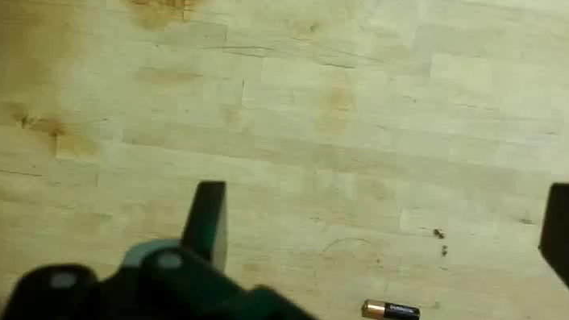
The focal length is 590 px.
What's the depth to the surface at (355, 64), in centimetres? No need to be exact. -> I'd say 52 centimetres.
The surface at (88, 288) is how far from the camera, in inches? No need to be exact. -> Roughly 4 inches from the viewpoint.
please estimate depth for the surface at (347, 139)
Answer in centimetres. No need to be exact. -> Its depth is about 53 centimetres.
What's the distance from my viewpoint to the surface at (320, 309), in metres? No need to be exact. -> Depth: 0.56 metres.
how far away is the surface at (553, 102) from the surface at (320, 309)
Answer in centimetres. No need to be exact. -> I'd say 28 centimetres.
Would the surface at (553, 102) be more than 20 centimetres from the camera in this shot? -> yes
